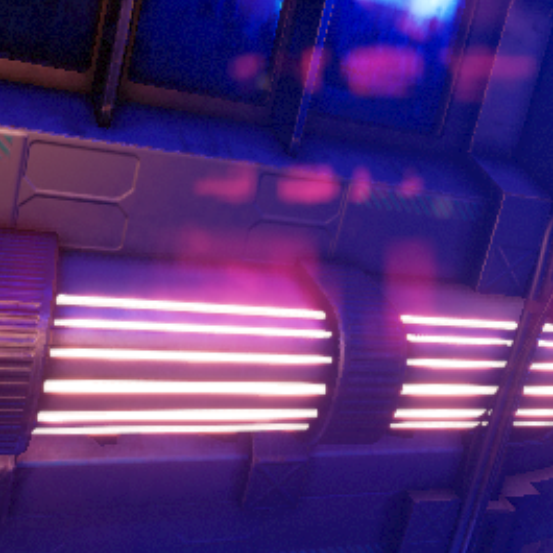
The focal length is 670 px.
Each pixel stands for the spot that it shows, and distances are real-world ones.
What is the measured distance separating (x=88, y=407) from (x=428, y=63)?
3.28 metres

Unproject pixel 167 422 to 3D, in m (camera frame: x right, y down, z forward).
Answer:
(-0.53, 0.69, 3.67)

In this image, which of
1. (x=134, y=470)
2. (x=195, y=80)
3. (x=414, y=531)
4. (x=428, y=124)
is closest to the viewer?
(x=195, y=80)

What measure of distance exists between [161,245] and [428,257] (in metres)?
1.84

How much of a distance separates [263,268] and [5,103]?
1.79m

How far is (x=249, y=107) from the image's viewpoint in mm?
4405

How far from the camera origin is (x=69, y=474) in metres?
4.57

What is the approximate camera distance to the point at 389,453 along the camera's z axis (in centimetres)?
529

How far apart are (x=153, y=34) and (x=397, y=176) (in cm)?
188

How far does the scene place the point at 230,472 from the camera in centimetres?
493

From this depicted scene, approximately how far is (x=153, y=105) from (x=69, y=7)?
0.78m

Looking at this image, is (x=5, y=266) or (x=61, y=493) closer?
(x=5, y=266)

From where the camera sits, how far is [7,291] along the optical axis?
3218mm

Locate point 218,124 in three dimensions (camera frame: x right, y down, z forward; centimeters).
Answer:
(-37, -101, 430)

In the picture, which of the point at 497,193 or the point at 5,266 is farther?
the point at 497,193

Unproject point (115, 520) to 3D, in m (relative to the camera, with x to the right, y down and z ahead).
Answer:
(-1.00, 1.49, 4.84)

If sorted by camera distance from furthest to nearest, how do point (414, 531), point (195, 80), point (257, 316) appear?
point (414, 531) → point (195, 80) → point (257, 316)

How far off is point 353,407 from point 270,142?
5.59 ft

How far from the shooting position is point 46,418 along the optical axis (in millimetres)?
3403

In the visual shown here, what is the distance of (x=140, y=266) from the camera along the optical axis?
397 centimetres

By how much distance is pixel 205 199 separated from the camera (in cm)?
404

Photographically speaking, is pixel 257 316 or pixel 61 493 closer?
pixel 257 316

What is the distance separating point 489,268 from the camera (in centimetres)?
470
